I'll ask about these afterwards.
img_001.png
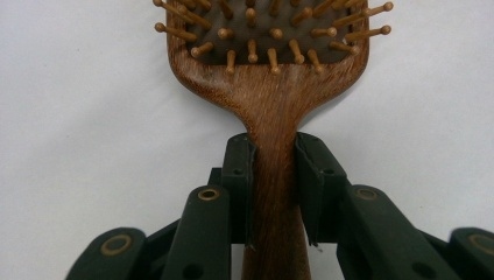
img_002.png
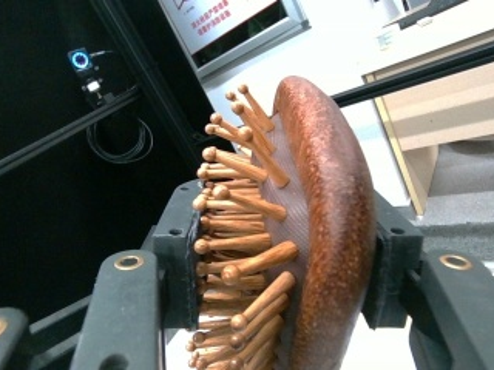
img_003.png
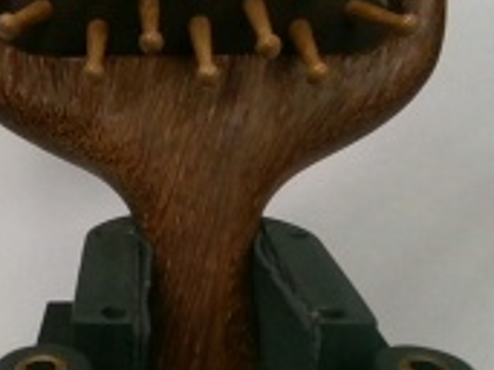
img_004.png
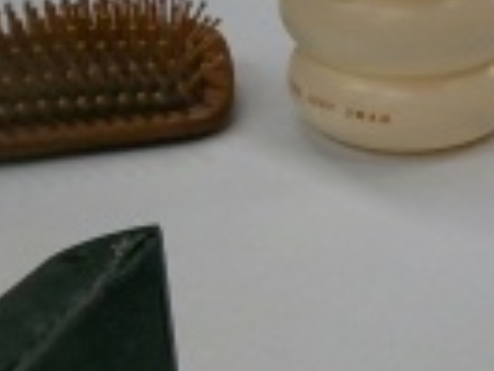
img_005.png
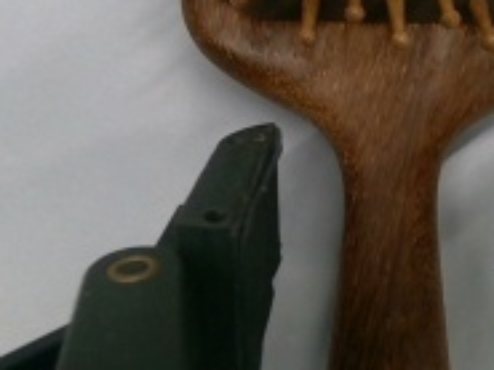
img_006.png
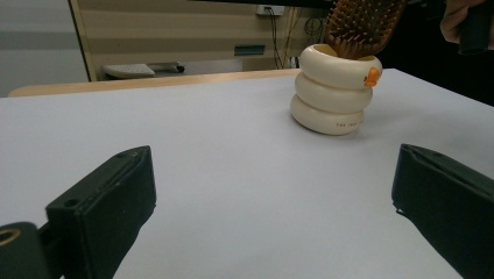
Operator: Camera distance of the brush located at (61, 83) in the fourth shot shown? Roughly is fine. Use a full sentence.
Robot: The camera sees the brush located at (61, 83) in the fourth shot shown at a depth of 35 centimeters.
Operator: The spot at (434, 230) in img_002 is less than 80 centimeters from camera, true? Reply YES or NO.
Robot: NO
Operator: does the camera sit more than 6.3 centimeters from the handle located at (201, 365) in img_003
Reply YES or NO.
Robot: YES
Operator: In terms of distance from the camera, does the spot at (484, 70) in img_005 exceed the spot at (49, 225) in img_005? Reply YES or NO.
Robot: NO
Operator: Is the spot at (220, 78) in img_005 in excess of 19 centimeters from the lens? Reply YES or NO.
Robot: NO
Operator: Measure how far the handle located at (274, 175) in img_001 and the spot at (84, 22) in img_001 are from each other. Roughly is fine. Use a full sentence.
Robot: The distance from the handle located at (274, 175) in img_001 to the spot at (84, 22) in img_001 is 12 centimeters.
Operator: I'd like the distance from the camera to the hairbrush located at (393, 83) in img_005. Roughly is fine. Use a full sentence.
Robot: The distance between the lens and the hairbrush located at (393, 83) in img_005 is 9 centimeters.
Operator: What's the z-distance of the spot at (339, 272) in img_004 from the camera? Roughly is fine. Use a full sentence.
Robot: From where the picture was taken, the spot at (339, 272) in img_004 is about 26 centimeters away.
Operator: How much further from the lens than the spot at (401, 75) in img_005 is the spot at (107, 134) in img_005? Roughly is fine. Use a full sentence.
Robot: Along the optical axis, the spot at (107, 134) in img_005 is offset behind the spot at (401, 75) in img_005 by 3 centimeters.
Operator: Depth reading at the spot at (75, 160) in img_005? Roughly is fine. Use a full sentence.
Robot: The estimated depth of the spot at (75, 160) in img_005 from the camera is 13 centimeters.
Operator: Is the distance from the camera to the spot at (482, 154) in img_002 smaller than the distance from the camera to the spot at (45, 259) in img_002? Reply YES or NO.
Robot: NO
